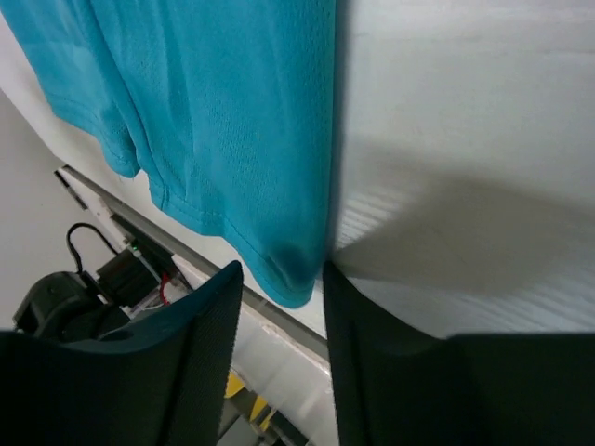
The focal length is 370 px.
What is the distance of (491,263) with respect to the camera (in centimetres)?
8.3

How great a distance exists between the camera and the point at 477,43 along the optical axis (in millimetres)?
56

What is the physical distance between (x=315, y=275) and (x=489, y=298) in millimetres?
71

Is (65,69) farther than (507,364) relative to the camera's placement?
Yes

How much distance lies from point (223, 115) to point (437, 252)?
7.4 cm

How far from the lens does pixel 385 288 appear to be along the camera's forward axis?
0.408ft

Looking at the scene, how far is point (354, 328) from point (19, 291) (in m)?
0.783

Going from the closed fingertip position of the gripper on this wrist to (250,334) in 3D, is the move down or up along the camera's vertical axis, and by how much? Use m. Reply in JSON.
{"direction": "down", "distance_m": 0.084}

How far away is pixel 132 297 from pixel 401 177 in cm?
41.1

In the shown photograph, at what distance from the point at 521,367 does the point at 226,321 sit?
0.091 metres

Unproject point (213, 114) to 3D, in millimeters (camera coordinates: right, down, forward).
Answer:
(-27, -36, 116)

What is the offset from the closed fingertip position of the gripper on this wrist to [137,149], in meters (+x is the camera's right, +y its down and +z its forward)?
(-0.071, -0.055, 0.024)

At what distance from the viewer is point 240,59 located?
0.297ft

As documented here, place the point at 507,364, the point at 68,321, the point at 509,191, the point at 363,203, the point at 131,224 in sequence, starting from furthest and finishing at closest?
the point at 131,224 > the point at 68,321 > the point at 363,203 > the point at 509,191 > the point at 507,364

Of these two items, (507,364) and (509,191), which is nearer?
(507,364)

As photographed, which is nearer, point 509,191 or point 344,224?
point 509,191

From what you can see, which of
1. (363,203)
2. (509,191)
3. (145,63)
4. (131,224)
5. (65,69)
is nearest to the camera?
(509,191)

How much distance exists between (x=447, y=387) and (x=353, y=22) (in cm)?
6.3

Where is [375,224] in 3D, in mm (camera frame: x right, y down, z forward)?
(22, -1, 105)

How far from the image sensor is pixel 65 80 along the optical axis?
215 millimetres

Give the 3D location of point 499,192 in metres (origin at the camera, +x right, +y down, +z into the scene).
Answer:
(0.039, -0.007, 0.070)

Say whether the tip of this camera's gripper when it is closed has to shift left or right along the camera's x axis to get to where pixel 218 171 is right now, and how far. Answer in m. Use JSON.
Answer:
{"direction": "left", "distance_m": 0.024}

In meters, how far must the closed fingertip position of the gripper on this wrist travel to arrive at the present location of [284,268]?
0.004

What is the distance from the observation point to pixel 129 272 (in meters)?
0.421

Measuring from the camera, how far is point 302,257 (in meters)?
0.136

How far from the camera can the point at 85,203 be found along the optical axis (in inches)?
25.17

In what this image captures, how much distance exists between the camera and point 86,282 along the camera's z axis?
1.354 ft
